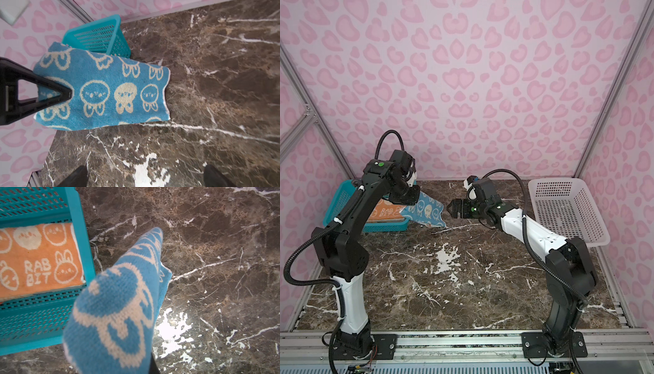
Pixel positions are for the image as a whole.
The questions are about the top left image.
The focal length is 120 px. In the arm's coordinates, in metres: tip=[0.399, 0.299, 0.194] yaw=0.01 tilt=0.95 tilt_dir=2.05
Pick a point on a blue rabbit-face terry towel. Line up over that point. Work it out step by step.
Blue rabbit-face terry towel: pixel (103, 92)
Going straight down, the gripper lands at: (193, 157)
Error right in the image: about -0.108 m
Error up in the image: about 0.105 m
Image right, in the arm's axes = (cos(yaw), sin(yaw)) = (cos(0.01), sin(0.01)) = (1.000, 0.010)
Image up, in the arm's axes = (-sin(yaw), cos(yaw)) = (-0.010, 1.000)
Move = error right * image right + error up * image up = -0.108 * (1.000, 0.010) + 0.105 * (-0.010, 1.000) = (-0.109, 0.104) m
Goal = tip + move = (0.399, 0.299) + (-0.109, 0.104) = (0.290, 0.403) m
Distance to move = sqrt((-0.109)^2 + 0.104^2) = 0.151 m
Lined up before the move (within 0.02 m)? 0.151 >= 0.02, so no
